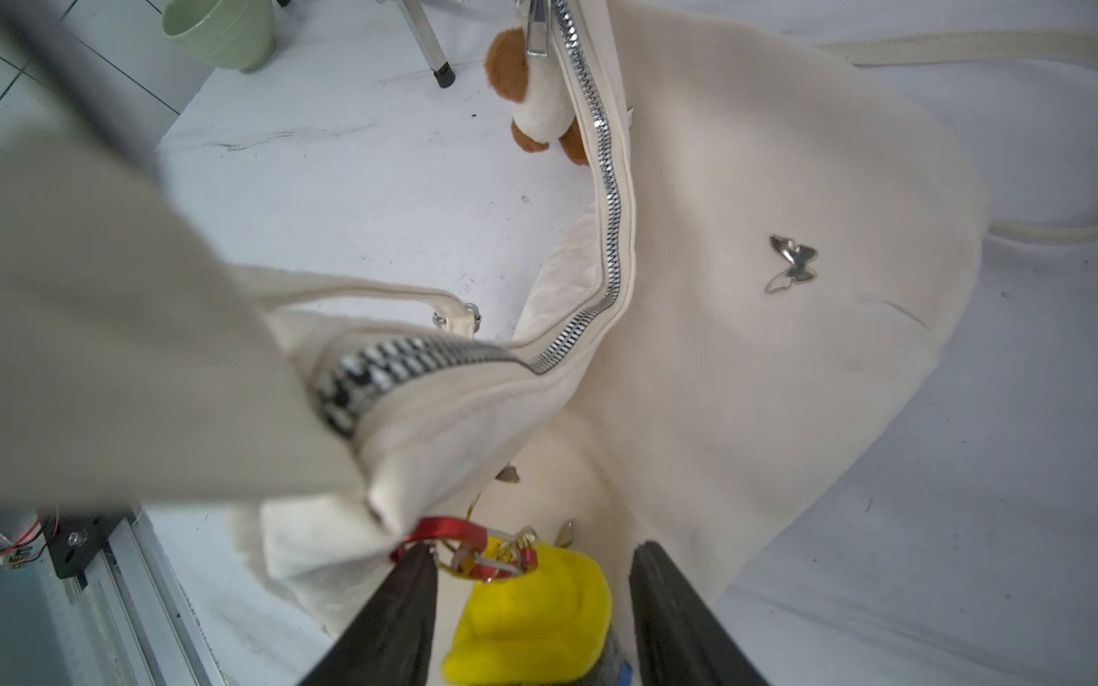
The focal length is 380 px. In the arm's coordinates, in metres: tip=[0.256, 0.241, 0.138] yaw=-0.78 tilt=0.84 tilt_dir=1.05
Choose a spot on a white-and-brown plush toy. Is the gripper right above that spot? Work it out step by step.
White-and-brown plush toy: pixel (528, 79)
Going straight down, the gripper lands at: (600, 524)
Error right in the picture ≈ -0.013 m
Error up in the picture ≈ 0.194 m
Picture right, in the arm's axes = (cos(yaw), sin(yaw)) = (cos(-0.78), sin(-0.78)) = (0.711, -0.703)
Picture up, in the arm's axes = (-sin(yaw), cos(yaw)) = (0.703, 0.711)
Move = error right × picture right + error up × picture up = -0.013 × (0.711, -0.703) + 0.194 × (0.703, 0.711) = (0.127, 0.147) m
Target = tip + move = (0.256, 0.241) + (0.127, 0.147) = (0.383, 0.388) m
Length of the move = √(0.127² + 0.147²) = 0.194 m
Lined up (within 0.02 m)? 0.194 ≥ 0.02, so no
